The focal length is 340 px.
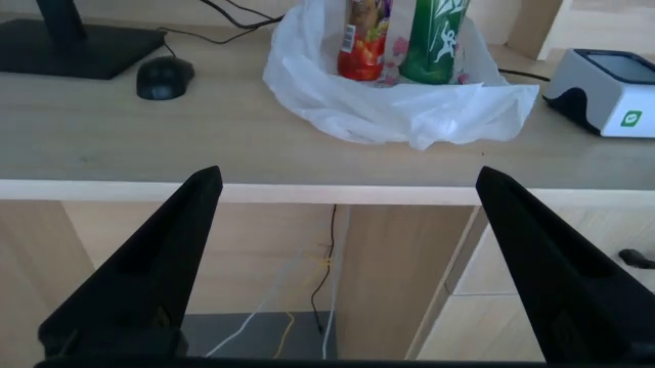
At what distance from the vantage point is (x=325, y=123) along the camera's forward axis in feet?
1.01

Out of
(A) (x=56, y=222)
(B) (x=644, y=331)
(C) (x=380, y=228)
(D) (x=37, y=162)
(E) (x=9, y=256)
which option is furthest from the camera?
(A) (x=56, y=222)

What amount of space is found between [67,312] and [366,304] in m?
0.67

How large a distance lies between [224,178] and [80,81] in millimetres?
268

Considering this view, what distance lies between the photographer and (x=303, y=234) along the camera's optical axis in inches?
35.80

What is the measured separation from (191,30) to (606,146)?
62.8 cm

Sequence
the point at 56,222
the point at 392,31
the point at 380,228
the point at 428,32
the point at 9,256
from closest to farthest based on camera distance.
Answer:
the point at 428,32, the point at 392,31, the point at 380,228, the point at 9,256, the point at 56,222

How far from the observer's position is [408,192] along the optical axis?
262 mm

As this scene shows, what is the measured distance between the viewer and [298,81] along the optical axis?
0.32 meters

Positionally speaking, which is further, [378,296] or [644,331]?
[378,296]

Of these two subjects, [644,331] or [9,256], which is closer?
[644,331]

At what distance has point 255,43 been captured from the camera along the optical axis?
0.54 m

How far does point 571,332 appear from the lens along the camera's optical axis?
78 mm

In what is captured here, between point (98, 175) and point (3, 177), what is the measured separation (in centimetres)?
5.9

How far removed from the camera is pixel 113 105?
13.08 inches

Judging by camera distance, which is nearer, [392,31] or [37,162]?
[37,162]

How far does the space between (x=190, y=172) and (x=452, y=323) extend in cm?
37.2

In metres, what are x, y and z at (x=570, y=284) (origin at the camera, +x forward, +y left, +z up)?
(0.079, -0.058, -0.022)

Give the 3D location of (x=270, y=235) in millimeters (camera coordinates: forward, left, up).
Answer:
(910, 155, -122)

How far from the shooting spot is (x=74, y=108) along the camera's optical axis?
0.32 m

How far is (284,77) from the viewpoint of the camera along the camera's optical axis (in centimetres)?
33.8

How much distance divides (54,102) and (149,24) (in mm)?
348

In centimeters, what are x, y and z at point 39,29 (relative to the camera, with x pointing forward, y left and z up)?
(47.2, 41.5, 23.5)
